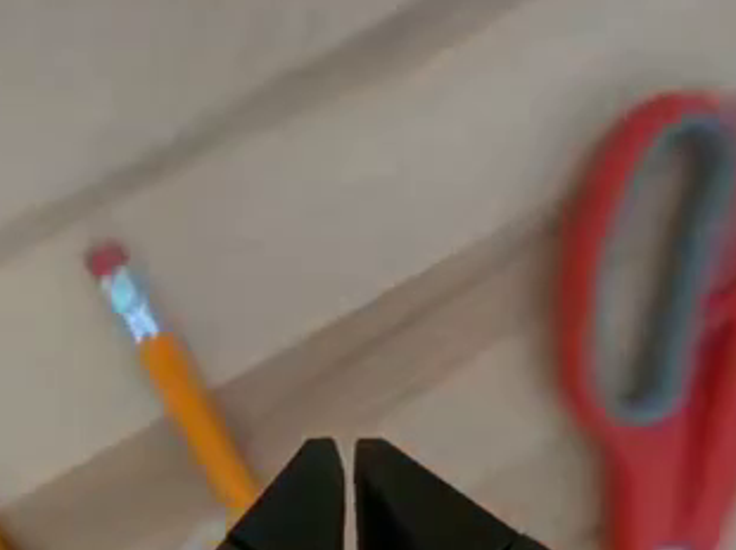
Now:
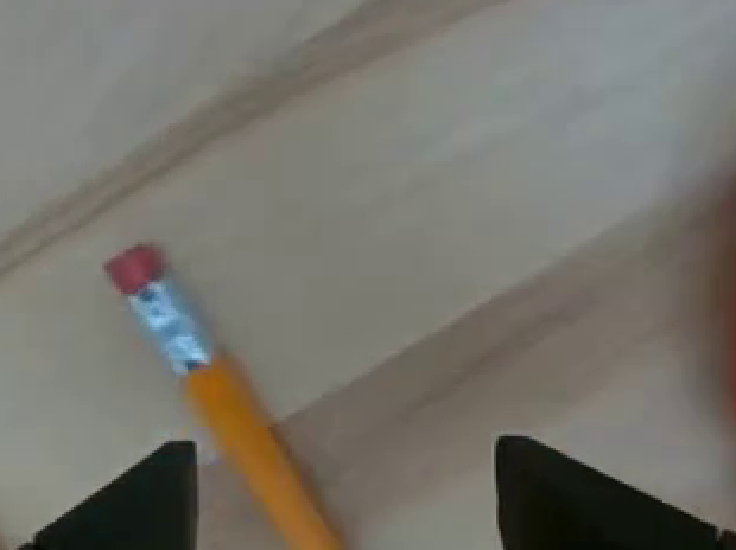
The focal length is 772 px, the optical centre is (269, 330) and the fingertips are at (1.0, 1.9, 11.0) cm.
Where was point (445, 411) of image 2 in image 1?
[345, 382]
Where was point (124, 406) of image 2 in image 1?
[89, 373]
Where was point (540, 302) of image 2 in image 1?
[419, 298]
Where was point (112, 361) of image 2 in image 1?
[78, 337]
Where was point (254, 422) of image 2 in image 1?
[196, 387]
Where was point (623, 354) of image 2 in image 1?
[478, 343]
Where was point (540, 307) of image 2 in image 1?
[419, 302]
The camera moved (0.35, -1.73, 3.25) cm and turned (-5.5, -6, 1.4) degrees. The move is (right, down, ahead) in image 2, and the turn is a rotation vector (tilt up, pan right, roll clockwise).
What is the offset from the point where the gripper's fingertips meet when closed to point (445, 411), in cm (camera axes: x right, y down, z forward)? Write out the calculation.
In image 1: (345, 382)
Lens distortion: small
Without the rotation = (345, 382) rotated by (5.5, 6, -1.4) degrees = (428, 305)
Parallax in y = 305 - 411 = -106 px
Pixels from centre = 305 - 330 = -25 px
Depth = (focal length * move down - pixels from centre * move ahead) / parallax = (772 * (-1.73) - (-25) * 3.25) / (-106) = (-1335.56 - (-81.25)) / (-106) = -1254.31 / (-106) = 11.8 cm
Right of the camera = (x - centre x) * depth / focal length = (445 - 269) * 11.8 / 772 = 2.7 cm
Down from the camera = (y - centre y) * depth / focal length = (411 - 330) * 11.8 / 772 = 1.2 cm
From the fingertips = (right, down, depth) - fingertips = (2.7, 1.2, 11.8) - (1.0, 1.9, 11.0) = (1.7, -0.7, 0.8) cm
Between the fingers? maybe
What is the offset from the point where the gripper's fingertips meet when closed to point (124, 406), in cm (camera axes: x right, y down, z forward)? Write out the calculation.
In image 1: (89, 373)
Lens distortion: small
Without the rotation = (89, 373) rotated by (5.5, 6, -1.4) degrees = (173, 302)
Parallax in y = 302 - 406 = -104 px
Pixels from centre = 302 - 330 = -28 px
Depth = (focal length * move down - pixels from centre * move ahead) / parallax = (772 * (-1.73) - (-28) * 3.25) / (-104) = (-1335.56 - (-91)) / (-104) = -1244.56 / (-104) = 12.0 cm
Right of the camera = (x - centre x) * depth / focal length = (124 - 269) * 12.0 / 772 = -2.3 cm
Down from the camera = (y - centre y) * depth / focal length = (406 - 330) * 12.0 / 772 = 1.2 cm
From the fingertips = (right, down, depth) - fingertips = (-2.3, 1.2, 12.0) - (1.0, 1.9, 11.0) = (-3.3, -0.7, 1.0) cm
Between the fingers? maybe
